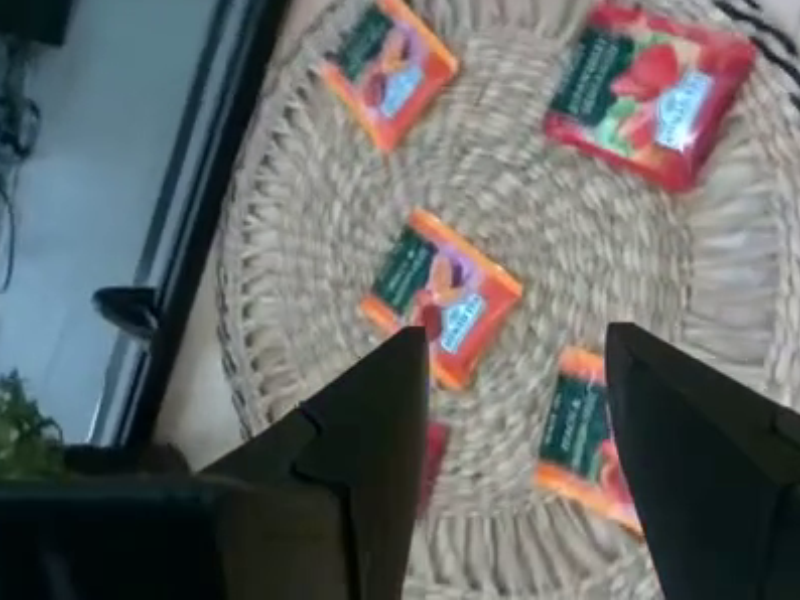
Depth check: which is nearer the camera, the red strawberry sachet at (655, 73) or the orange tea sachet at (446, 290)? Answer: red strawberry sachet
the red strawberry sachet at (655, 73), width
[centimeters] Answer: 7.2
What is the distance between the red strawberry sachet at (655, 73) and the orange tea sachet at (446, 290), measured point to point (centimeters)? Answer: 14.1
